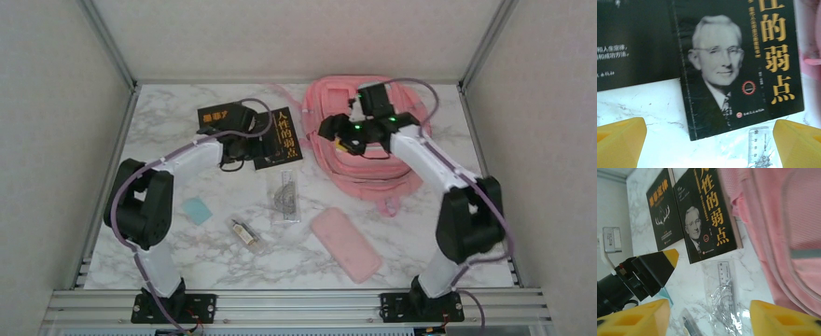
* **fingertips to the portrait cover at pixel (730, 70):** right: 22 millimeters, then up: 13 millimeters, then forward: 69 millimeters
